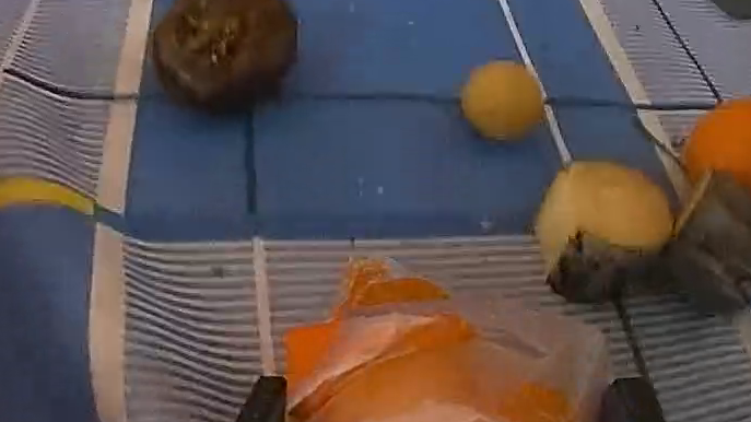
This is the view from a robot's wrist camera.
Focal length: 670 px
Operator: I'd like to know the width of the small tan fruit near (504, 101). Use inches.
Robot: Something like 1.0 in.
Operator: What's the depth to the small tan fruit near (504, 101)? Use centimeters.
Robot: Approximately 19.4 cm.
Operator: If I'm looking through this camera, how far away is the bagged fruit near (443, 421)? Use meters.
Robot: Its depth is about 0.095 m.
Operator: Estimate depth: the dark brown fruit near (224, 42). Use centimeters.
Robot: I'd estimate 17.3 cm.
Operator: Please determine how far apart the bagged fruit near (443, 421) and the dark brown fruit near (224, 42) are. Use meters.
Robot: About 0.125 m.
